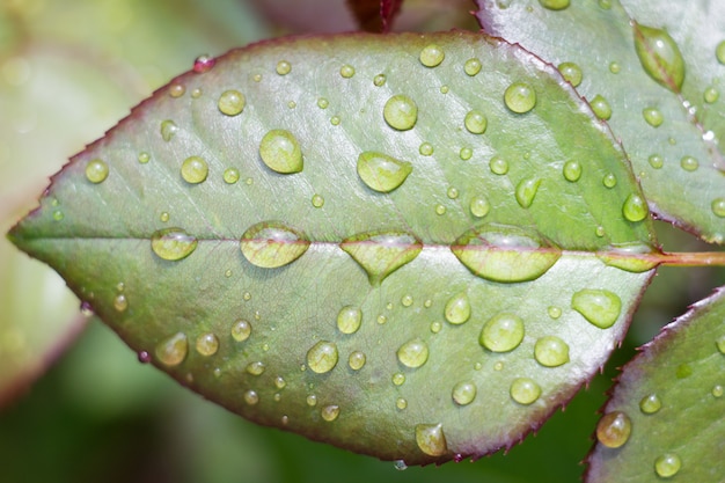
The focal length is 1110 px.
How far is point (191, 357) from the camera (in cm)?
8.2
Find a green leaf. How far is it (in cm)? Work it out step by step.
Position in the image: (358, 255)
Endpoints: (15, 227), (650, 260)
Apparent size = √((650 − 15)² + (260 − 227)²) = 636 px
True size ≈ 4.7 cm
Distance = focal length × true size / apparent size = 1110 × 4.7 / 636 = 8.2 cm
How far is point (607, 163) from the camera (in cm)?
8.2
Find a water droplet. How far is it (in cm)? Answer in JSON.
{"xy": [505, 253], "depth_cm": 8.2}
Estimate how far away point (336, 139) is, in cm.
8.2
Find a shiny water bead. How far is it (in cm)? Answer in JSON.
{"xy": [659, 56], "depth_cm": 8.7}
